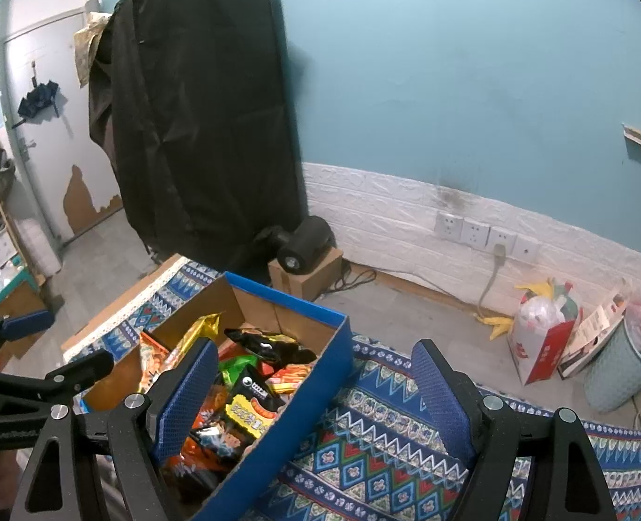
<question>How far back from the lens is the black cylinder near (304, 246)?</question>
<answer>approx. 0.979 m</answer>
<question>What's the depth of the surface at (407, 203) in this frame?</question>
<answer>approx. 0.864 m</answer>
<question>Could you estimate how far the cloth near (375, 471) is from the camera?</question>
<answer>approx. 0.272 m</answer>
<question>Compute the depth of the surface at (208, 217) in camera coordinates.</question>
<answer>approx. 0.780 m</answer>
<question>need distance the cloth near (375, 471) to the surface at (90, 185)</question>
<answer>approx. 2.674 m</answer>
